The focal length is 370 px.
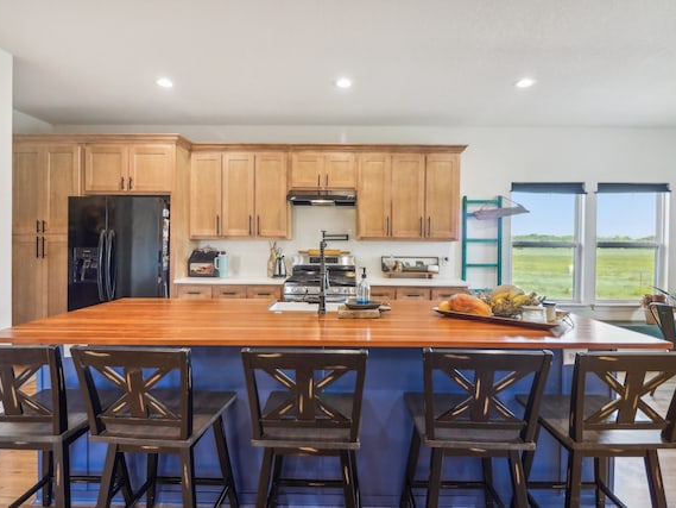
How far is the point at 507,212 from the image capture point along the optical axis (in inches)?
116

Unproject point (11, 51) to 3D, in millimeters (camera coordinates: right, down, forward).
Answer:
(-2415, -1494, 2795)

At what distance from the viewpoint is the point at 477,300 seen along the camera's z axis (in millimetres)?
2044

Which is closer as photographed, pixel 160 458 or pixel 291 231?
pixel 160 458

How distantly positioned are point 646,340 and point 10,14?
154 inches

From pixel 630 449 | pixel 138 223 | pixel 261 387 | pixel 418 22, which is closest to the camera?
pixel 630 449

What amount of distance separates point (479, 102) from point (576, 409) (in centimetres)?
315

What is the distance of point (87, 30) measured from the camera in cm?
250

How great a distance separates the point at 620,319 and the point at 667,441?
3825 mm

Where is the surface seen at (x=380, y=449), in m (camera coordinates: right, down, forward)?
(0.21, 0.96, 1.83)

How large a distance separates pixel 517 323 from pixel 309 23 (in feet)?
7.11

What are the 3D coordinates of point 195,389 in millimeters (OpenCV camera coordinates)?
(-695, 660, 1832)

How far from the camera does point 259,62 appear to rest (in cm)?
289

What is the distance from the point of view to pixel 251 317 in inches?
79.0

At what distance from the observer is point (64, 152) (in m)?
3.92

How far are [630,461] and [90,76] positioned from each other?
490 cm

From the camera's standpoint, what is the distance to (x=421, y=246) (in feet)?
14.7

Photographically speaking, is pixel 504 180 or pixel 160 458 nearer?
pixel 160 458

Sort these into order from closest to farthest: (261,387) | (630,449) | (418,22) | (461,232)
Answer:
(630,449) → (261,387) → (418,22) → (461,232)

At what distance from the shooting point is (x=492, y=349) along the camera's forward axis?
5.12 feet

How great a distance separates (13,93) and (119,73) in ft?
4.41

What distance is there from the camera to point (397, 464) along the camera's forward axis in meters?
1.83
